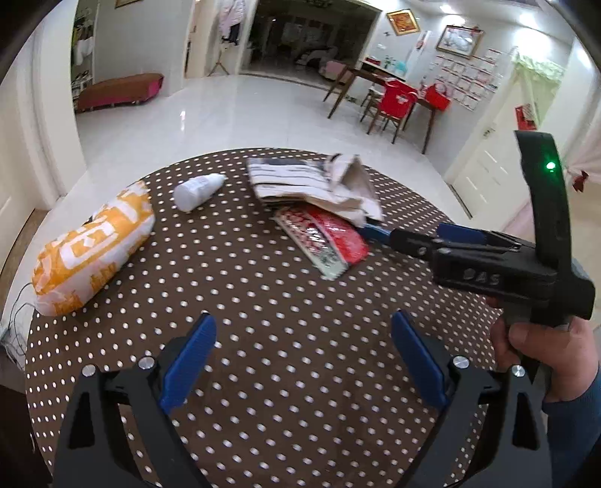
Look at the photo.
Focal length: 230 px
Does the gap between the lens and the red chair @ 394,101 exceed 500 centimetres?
No
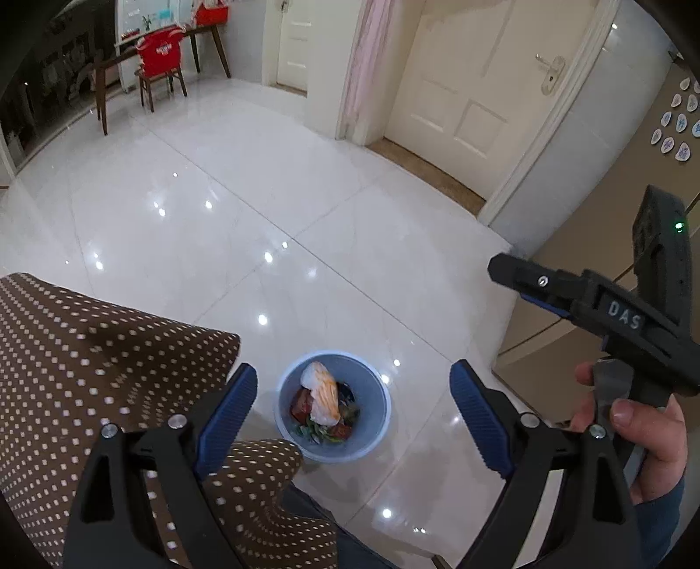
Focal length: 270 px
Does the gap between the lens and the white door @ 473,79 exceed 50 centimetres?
Yes
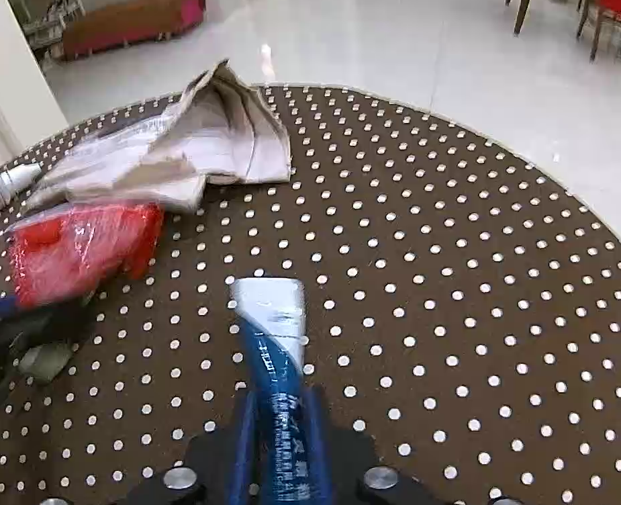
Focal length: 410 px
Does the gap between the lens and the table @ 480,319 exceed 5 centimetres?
Yes
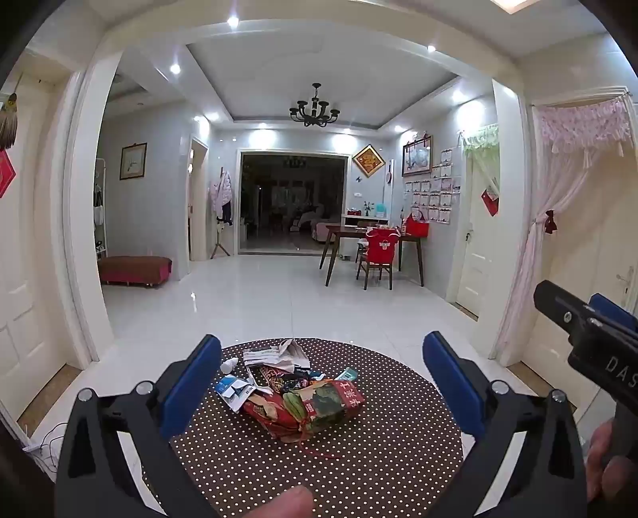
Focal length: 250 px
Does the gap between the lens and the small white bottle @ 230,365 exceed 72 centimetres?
No
